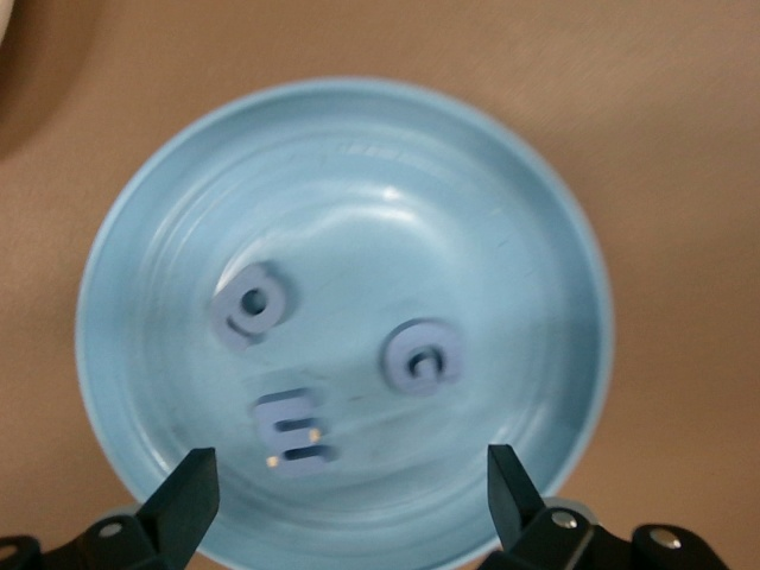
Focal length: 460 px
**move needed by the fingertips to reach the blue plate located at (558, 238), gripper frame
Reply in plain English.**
7.8 centimetres to the right, 7.7 centimetres up and 1.9 centimetres forward, gripper frame.

